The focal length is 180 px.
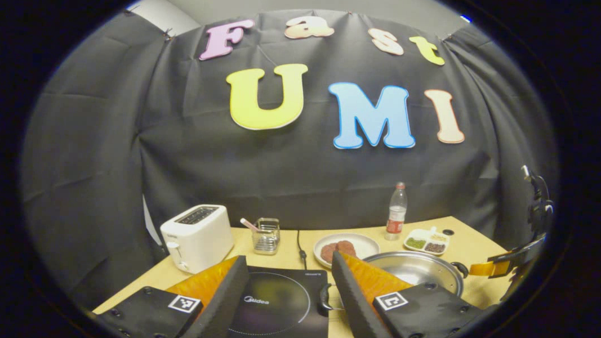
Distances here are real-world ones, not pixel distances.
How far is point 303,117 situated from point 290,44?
45.7cm

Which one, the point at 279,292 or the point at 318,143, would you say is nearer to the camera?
the point at 279,292

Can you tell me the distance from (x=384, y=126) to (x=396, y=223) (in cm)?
44.9

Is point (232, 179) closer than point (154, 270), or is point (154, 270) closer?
point (154, 270)

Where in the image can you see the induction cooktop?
[276,316]

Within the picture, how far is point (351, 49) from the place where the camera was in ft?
2.20

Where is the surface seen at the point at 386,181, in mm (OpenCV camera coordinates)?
(365, 53, 698)

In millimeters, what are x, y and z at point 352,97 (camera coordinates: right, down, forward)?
(227, -346, 688)

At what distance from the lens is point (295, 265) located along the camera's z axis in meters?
0.46

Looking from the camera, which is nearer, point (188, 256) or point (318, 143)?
point (188, 256)

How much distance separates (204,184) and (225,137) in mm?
249

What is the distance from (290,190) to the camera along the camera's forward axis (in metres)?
0.71

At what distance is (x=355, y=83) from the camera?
688 millimetres

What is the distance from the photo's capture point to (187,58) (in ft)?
2.23

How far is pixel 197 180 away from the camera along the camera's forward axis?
0.69m

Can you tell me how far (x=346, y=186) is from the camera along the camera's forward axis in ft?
2.33

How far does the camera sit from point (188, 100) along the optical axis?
0.67 metres

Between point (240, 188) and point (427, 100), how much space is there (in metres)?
1.03
